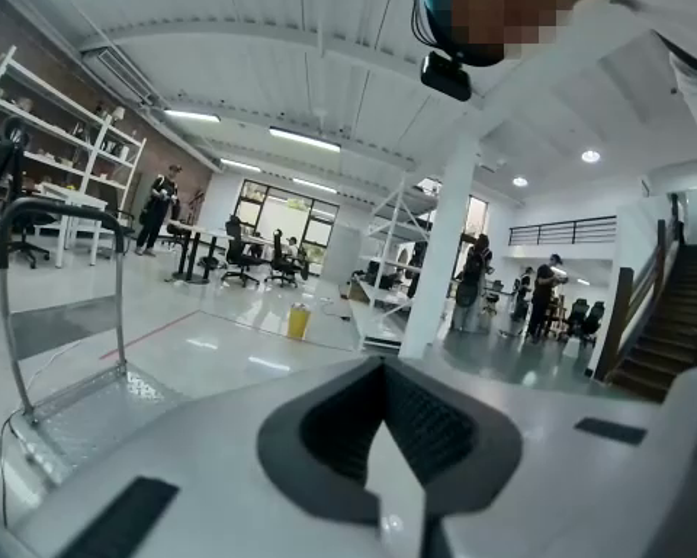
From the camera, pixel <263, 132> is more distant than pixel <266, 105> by 0.8 m.
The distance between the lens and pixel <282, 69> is 1.9 m.
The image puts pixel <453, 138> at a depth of 2.1 m.
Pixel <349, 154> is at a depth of 3.8 m.
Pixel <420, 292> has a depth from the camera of 2.1 m.
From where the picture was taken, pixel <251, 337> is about 2.0 m away.
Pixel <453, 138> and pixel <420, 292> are 1.9 m apart.
